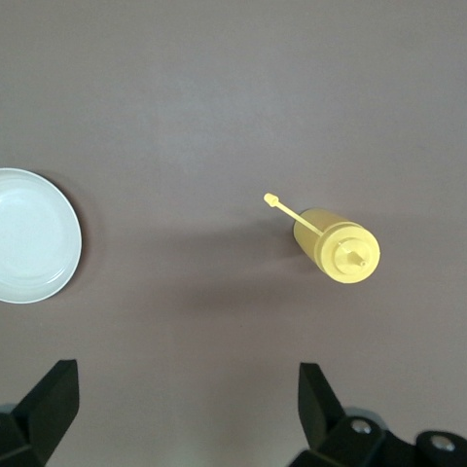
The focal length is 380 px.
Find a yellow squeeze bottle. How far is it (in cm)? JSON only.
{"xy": [344, 250], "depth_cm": 38.1}
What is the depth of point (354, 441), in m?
0.099
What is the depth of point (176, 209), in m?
0.550
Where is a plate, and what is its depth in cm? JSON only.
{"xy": [14, 237], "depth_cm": 56.0}
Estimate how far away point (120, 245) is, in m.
0.562
